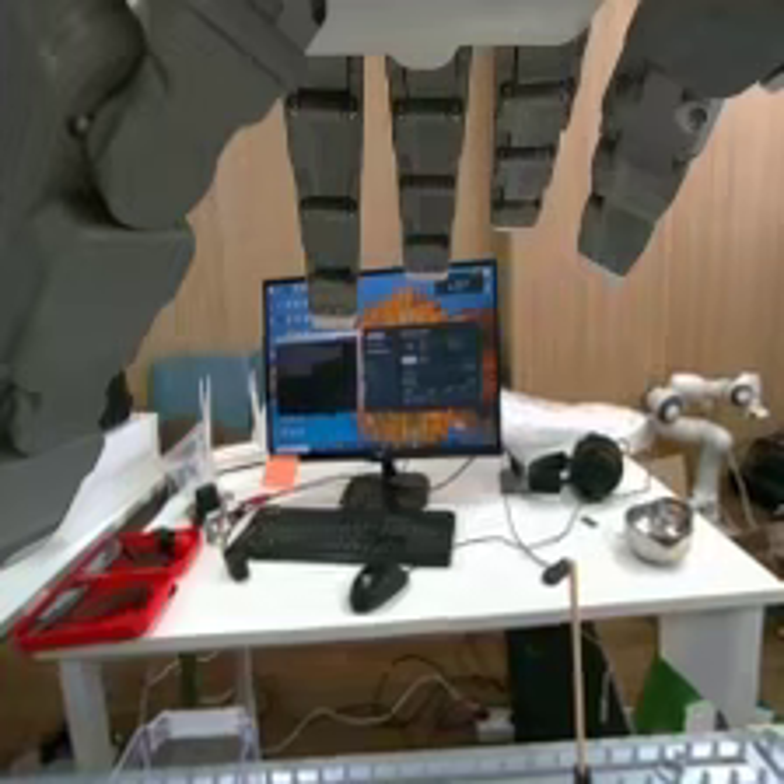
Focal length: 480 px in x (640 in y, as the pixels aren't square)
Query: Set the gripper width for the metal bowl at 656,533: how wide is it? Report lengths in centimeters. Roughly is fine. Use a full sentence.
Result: The real width of the metal bowl at 656,533 is roughly 11cm.
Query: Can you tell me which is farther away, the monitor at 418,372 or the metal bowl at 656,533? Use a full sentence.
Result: Looking at the monitor at 418,372 and the metal bowl at 656,533, the one further back is the monitor.
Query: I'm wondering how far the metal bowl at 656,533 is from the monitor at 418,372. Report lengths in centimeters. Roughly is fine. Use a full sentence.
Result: The monitor at 418,372 and the metal bowl at 656,533 sit about 53cm from each other.
